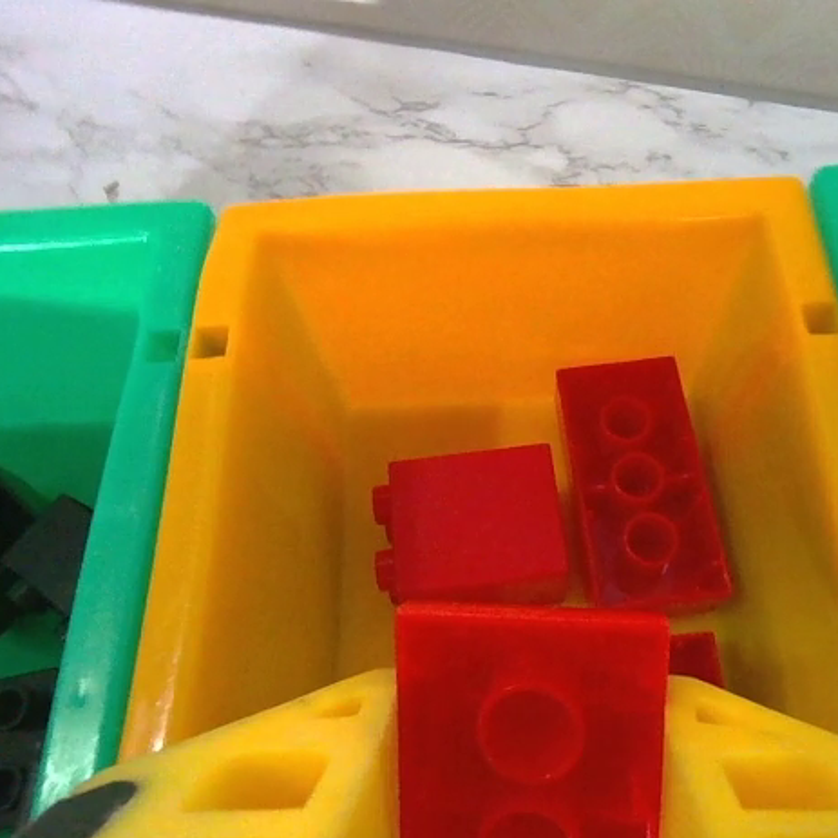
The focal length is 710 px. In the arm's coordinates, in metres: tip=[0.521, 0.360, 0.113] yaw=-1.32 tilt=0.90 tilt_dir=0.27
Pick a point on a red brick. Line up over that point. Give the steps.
Red brick: pixel (527, 724)
Where the gripper would land: (529, 715)
Gap right in the picture: about 0.000 m
Gap up in the picture: about -0.003 m
Picture right, in the arm's axes = (cos(yaw), sin(yaw)) = (cos(-1.32), sin(-1.32)) = (0.248, -0.969)
Picture up, in the arm's axes = (-sin(yaw), cos(yaw)) = (0.969, 0.248)
Move = gap right * picture right + gap up * picture up = 0.000 * (0.248, -0.969) + (-0.003) * (0.969, 0.248) = (-0.003, -0.001) m
Target = tip + move = (0.521, 0.360) + (-0.003, -0.001) = (0.518, 0.359) m
Length of the move = sqrt((-0.003)^2 + (-0.001)^2) = 0.003 m
Lined up before moving (within 0.02 m)? 0.003 < 0.02, so yes
